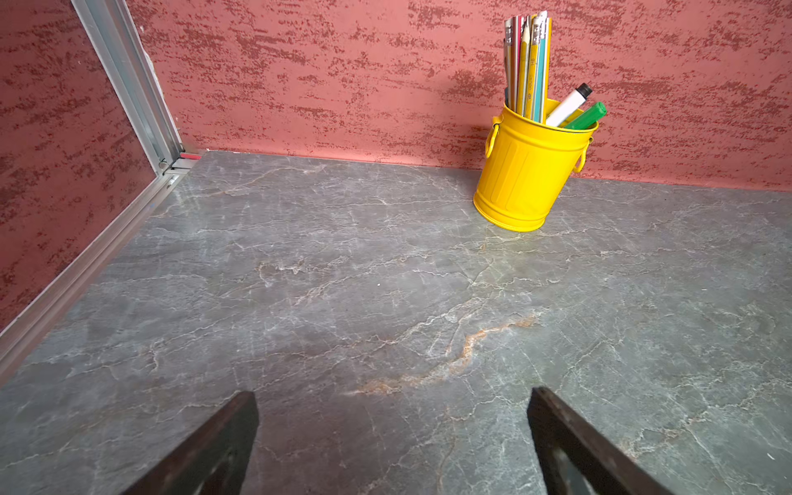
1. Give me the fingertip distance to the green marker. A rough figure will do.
32 cm.
